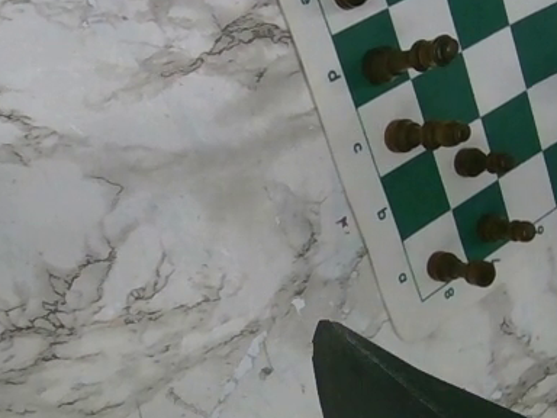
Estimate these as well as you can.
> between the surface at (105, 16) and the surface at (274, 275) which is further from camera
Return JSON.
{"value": "surface at (274, 275)"}
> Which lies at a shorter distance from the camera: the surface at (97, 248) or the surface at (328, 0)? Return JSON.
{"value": "surface at (97, 248)"}
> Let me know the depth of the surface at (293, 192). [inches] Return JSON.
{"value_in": 12.2}
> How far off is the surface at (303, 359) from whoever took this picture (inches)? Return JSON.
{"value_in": 12.6}
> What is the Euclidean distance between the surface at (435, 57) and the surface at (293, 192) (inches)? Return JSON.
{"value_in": 3.3}
